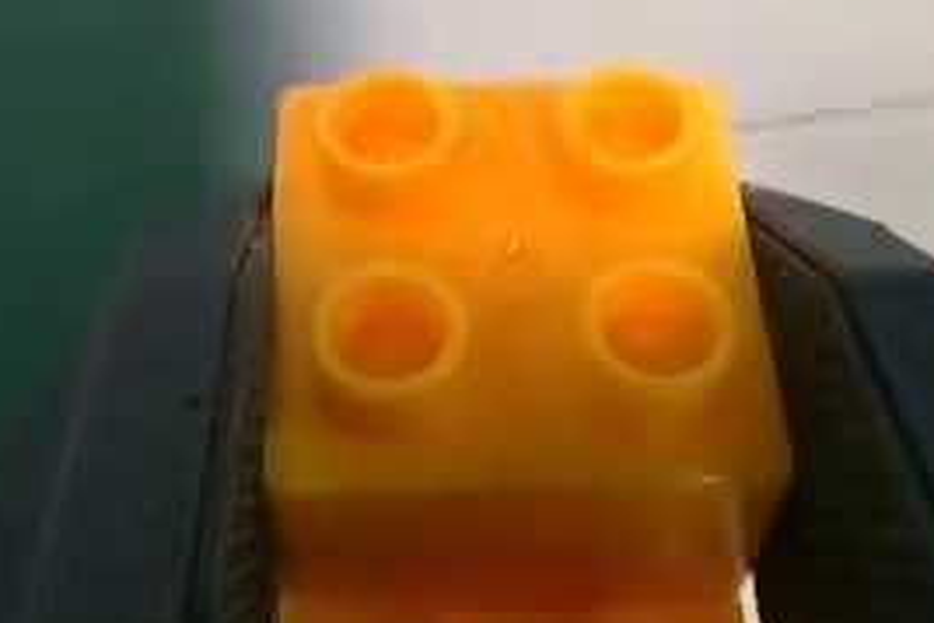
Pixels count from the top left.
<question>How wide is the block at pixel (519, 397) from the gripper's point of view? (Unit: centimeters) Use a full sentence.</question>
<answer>Width-wise, the block at pixel (519, 397) comes in at 2.9 cm.</answer>
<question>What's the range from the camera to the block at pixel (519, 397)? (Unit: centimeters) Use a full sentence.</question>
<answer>The camera sees the block at pixel (519, 397) at a depth of 8.0 cm.</answer>
